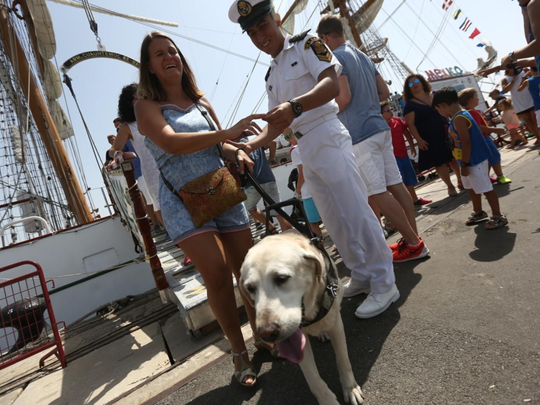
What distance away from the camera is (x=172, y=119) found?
1935 millimetres

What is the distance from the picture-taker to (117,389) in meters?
2.39

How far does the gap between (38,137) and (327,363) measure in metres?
14.9

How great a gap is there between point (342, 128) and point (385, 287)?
1.21m

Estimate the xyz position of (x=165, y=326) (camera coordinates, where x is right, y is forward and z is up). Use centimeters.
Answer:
(-115, 341, -137)

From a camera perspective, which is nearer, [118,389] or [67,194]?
[118,389]

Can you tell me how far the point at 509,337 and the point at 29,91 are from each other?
1115 centimetres

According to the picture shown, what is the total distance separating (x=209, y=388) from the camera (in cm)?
193

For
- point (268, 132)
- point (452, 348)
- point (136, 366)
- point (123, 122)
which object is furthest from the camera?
point (123, 122)

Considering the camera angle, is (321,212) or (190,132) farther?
(321,212)

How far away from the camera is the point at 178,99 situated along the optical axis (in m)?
2.10

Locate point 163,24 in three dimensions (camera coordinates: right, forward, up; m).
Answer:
(-4.49, 13.05, 7.56)

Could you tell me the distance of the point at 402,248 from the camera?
3.04 m

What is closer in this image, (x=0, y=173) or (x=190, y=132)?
(x=190, y=132)

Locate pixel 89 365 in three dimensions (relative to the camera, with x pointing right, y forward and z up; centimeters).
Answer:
(-176, 303, -159)

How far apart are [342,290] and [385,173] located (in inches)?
61.0

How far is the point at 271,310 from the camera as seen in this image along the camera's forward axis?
128cm

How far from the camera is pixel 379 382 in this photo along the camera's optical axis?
5.04 ft

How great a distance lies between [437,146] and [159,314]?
4846mm

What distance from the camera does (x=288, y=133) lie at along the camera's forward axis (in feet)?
8.72

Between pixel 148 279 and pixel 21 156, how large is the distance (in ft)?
34.6

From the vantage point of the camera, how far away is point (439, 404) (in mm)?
1288

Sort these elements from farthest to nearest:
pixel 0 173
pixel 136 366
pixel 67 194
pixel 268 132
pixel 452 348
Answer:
pixel 0 173
pixel 67 194
pixel 136 366
pixel 268 132
pixel 452 348
